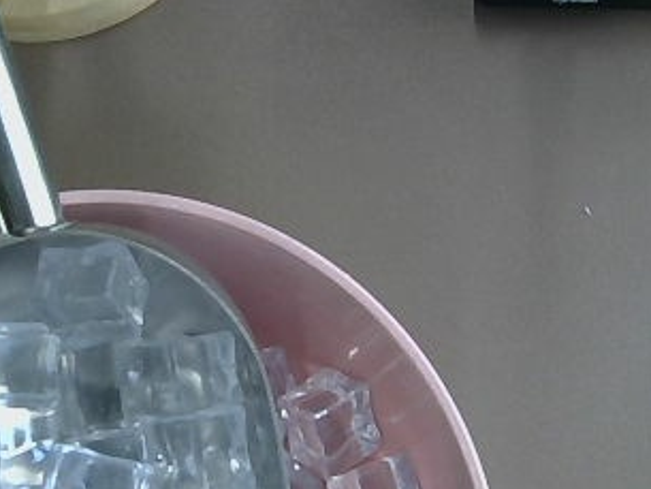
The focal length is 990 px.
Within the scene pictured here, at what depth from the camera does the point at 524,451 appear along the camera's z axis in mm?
338

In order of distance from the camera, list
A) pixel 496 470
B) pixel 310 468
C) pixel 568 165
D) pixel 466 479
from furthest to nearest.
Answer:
pixel 568 165, pixel 496 470, pixel 310 468, pixel 466 479

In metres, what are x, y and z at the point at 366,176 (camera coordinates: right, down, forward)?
(0.014, -0.024, 0.356)

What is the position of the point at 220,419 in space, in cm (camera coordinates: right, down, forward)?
(-2.7, 4.5, 24.8)

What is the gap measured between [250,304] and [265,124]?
0.10 meters

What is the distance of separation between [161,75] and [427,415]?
17.4 cm

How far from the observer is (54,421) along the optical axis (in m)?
0.25

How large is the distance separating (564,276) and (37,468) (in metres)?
0.19

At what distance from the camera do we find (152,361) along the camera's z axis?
0.25 meters

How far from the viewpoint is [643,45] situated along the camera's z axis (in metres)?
0.37

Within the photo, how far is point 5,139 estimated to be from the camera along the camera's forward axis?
0.23 m

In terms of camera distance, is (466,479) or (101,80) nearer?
(466,479)

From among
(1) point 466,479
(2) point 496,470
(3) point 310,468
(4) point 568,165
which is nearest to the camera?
(1) point 466,479

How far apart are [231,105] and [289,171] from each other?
0.03 metres

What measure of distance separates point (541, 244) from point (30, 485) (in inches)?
7.66

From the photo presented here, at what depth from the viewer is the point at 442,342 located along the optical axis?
345 millimetres

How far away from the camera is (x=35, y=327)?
9.92 inches

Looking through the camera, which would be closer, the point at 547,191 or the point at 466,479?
the point at 466,479

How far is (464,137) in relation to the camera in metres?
0.36

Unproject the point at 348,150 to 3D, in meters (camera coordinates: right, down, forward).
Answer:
(0.008, -0.033, 0.358)

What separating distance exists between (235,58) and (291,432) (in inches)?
5.81

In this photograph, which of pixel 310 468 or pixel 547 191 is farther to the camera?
pixel 547 191

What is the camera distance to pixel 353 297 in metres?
0.25
